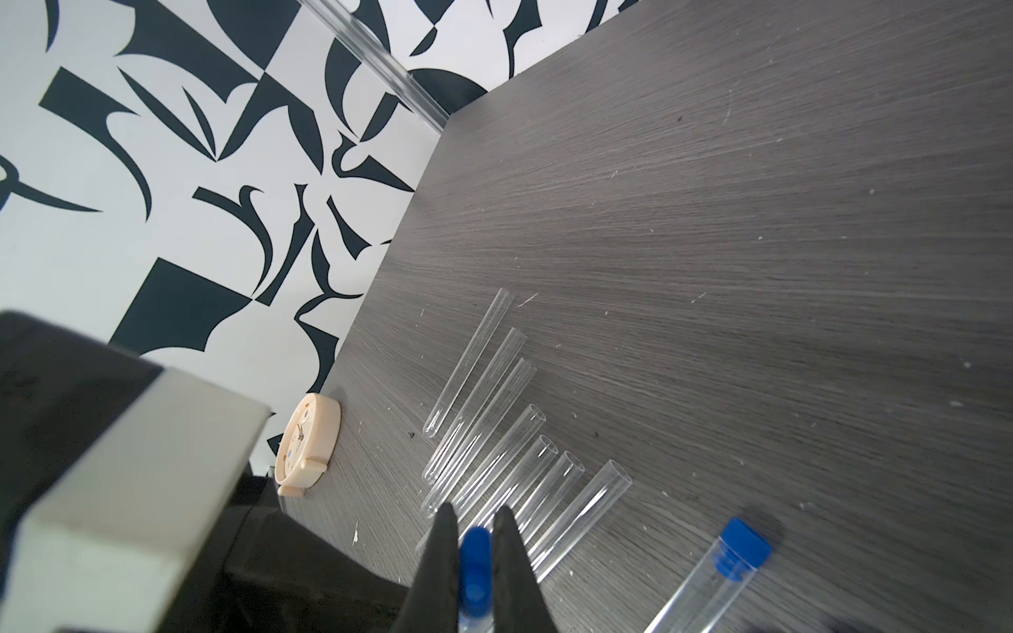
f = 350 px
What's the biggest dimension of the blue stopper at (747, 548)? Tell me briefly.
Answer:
I make the blue stopper at (747, 548) about 2.2 centimetres.
